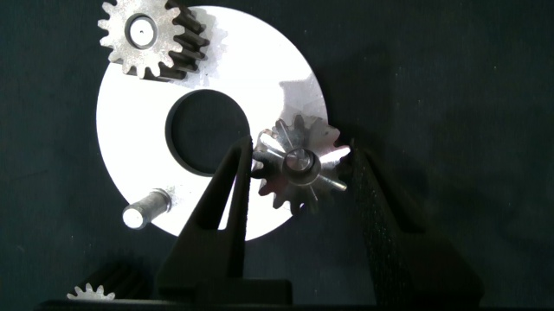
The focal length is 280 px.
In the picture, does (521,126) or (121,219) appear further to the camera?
(121,219)

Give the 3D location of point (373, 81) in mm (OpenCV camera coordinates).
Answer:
(52, -40, 151)

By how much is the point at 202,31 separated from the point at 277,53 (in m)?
0.040

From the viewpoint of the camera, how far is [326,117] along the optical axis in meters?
0.149

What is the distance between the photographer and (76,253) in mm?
192

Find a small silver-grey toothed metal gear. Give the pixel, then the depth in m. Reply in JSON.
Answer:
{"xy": [299, 166], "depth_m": 0.121}

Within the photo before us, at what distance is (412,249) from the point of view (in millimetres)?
72

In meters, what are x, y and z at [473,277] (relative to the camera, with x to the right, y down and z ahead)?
(0.046, 0.029, 0.065)

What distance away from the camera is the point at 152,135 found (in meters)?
0.159

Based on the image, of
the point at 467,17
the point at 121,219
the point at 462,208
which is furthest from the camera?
the point at 121,219

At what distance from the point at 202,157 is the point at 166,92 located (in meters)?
0.042

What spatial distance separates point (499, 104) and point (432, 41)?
50 millimetres

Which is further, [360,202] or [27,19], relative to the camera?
[27,19]

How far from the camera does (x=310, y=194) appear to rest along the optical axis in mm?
119

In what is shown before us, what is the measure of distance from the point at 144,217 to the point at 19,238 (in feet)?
0.399

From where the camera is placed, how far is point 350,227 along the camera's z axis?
0.561 feet

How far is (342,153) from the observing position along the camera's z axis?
0.119 metres

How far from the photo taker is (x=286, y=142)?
11.8 cm
